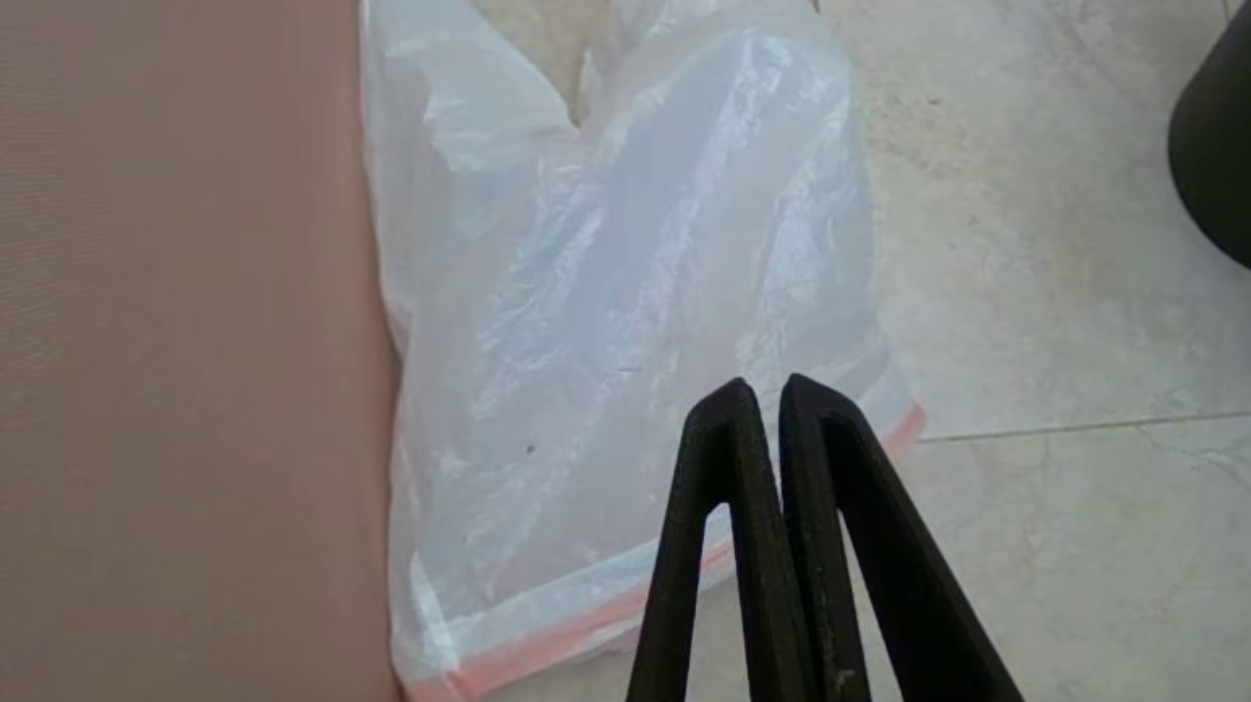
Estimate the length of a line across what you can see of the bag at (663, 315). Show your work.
Real size: about 27.0 cm
Endpoints: (392, 329), (870, 305)
Apparent size = sqrt((870 - 392)^2 + (329 - 305)^2) = 479 px
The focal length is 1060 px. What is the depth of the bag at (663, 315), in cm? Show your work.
Depth = focal length * real size / apparent size = 1060 * 27.0 / 479 = 59.7 cm
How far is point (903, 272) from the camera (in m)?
0.73
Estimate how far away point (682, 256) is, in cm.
58.6
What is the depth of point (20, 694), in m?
0.28
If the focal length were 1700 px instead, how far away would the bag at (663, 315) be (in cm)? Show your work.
Depth = focal length * real size / apparent size = 1700 * 27.0 / 479 = 95.8 cm
